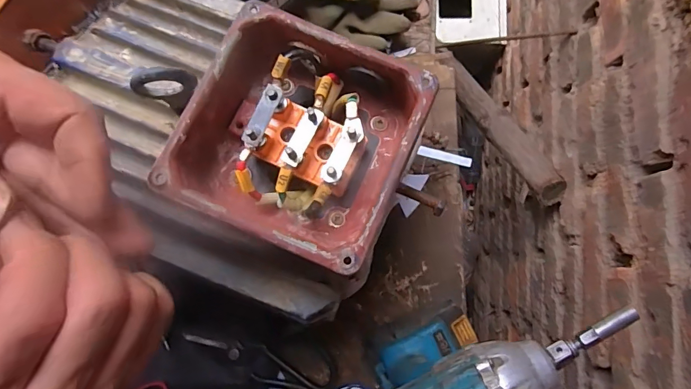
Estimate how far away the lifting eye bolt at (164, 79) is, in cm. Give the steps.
Edges: (130, 81), (197, 84)
Real size ≈ 4.0 cm
Apparent size = √((197 - 130)² + (84 - 81)²) = 67 px
Focal length ≈ 420 px
Distance from the camera = focal length · real size / apparent size = 420 · 4.0 / 67 = 25.1 cm
